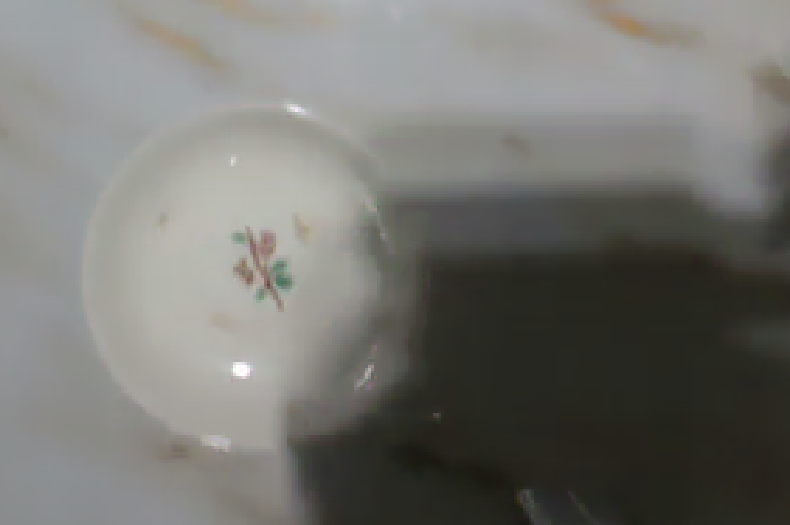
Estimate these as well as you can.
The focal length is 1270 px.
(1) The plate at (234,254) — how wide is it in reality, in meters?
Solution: 0.094 m.
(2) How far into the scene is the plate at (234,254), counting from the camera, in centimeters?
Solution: 38.7 cm.
